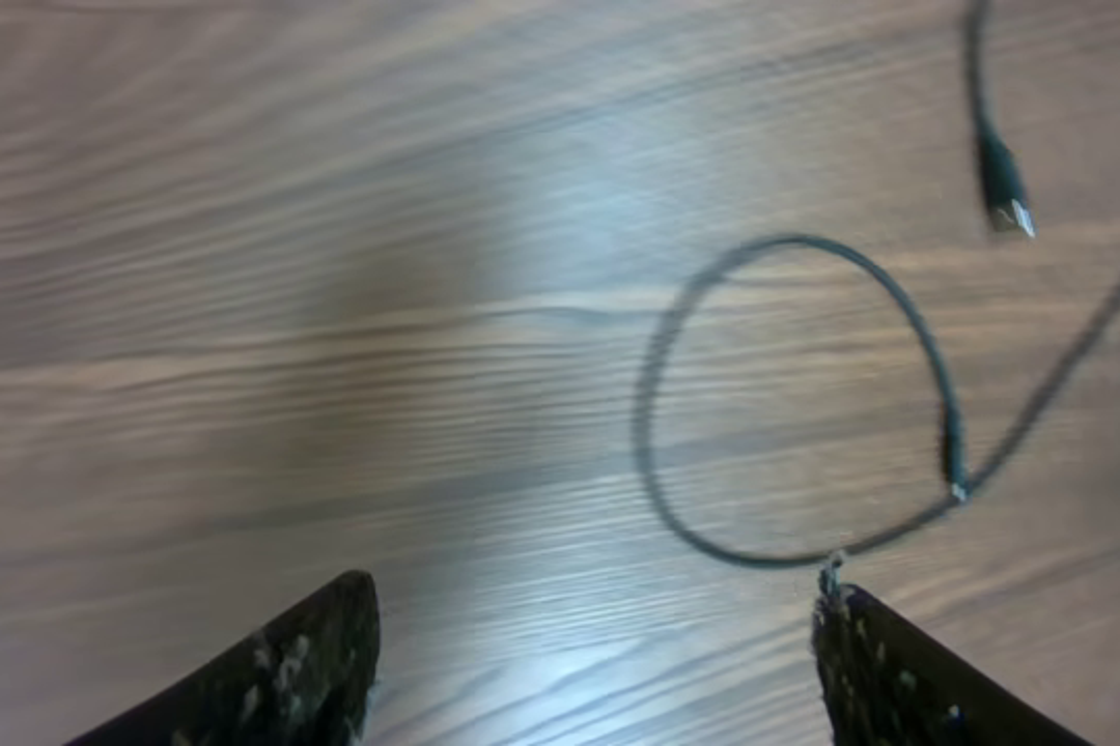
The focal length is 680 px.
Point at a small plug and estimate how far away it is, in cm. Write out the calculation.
Position in the image: (1002, 185)
Opposite edges: (984, 126), (1013, 230)
Span in pixels = √((1013 - 984)² + (230 - 126)²) = 108 px
Real span ≈ 5.0 cm
Depth = focal length · real span / span in pixels = 680 · 5.0 / 108 = 31.5 cm
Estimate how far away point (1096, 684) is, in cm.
36.3
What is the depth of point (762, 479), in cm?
31.1
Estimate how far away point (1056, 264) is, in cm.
31.8
